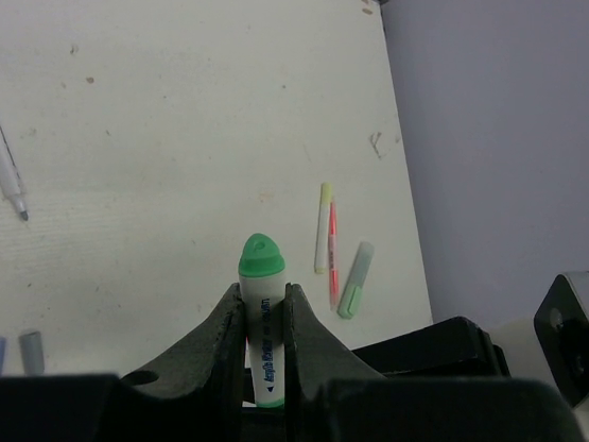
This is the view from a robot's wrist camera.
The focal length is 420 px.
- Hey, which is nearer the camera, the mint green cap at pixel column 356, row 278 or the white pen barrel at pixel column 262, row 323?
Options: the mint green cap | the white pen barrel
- the white pen barrel
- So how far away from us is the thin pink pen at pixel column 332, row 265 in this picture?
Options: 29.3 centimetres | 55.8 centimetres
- 55.8 centimetres
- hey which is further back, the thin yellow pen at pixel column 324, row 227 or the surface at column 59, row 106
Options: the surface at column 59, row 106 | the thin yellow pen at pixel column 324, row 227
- the thin yellow pen at pixel column 324, row 227
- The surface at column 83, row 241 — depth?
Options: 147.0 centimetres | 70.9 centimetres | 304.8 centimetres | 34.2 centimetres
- 34.2 centimetres
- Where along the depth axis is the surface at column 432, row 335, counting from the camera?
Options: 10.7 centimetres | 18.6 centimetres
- 18.6 centimetres
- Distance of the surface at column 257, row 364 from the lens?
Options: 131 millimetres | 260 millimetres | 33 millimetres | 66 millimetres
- 131 millimetres
